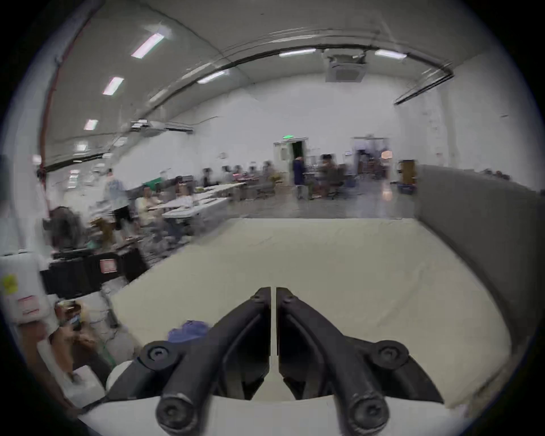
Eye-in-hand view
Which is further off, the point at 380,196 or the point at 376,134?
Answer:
the point at 376,134
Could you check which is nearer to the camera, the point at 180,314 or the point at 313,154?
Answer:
the point at 180,314
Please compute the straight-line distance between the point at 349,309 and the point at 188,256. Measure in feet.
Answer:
3.5ft
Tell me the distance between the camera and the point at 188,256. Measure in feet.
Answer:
3.5ft
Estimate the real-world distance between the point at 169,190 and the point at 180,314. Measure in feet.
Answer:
7.1ft
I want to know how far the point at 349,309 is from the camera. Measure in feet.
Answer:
1.6ft
